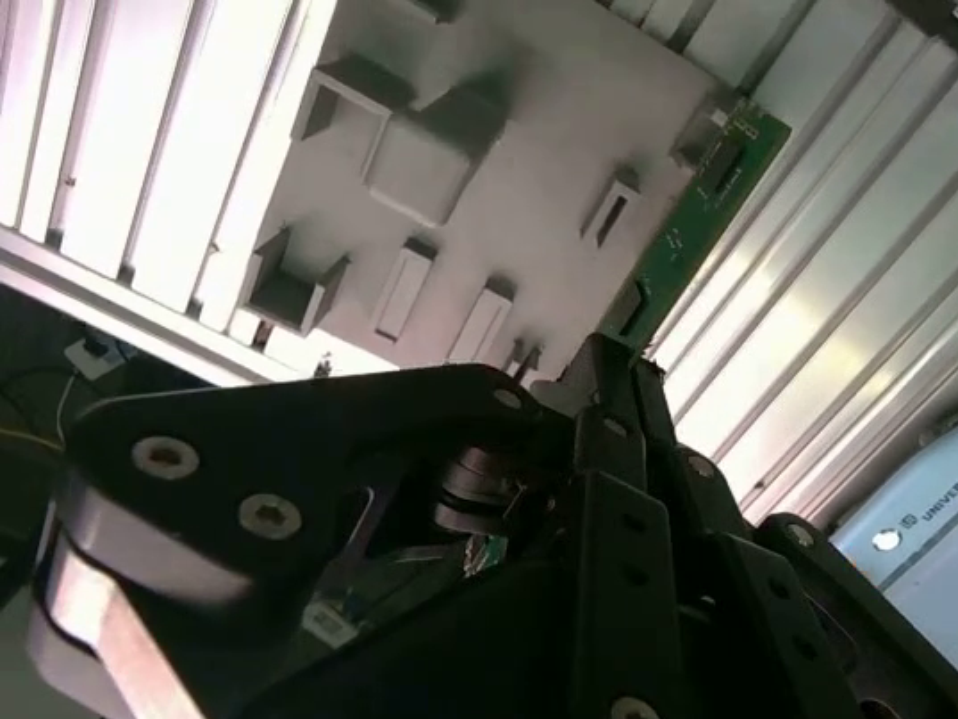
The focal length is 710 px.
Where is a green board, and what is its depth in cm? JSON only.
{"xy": [739, 156], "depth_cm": 16.4}
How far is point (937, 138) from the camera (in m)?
0.352
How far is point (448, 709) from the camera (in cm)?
6.4
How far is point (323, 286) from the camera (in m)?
0.353
